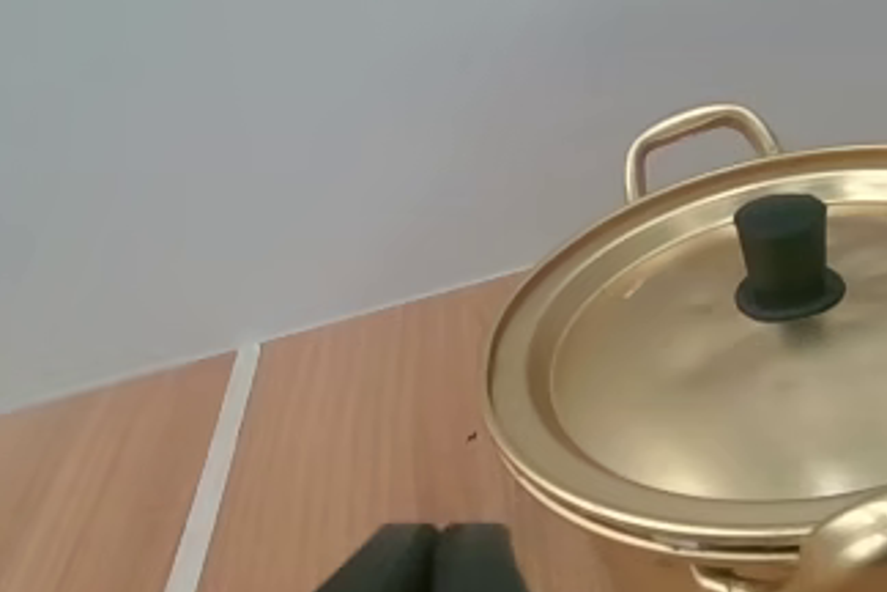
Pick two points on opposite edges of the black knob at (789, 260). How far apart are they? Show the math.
True size ~ 3.0 cm
Opposite edges: (787, 196), (792, 319)
Apparent size = sqrt((792 - 787)**2 + (319 - 196)**2) = 123 px
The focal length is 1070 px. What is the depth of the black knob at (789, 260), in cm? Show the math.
Depth = focal length * true size / apparent size = 1070 * 3.0 / 123 = 26.1 cm
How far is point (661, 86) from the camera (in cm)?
44.8
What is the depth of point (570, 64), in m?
0.438
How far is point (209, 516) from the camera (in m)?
0.386
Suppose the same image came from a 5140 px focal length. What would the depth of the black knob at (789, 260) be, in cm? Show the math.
Depth = focal length * true size / apparent size = 5140 * 3.0 / 123 = 125.4 cm
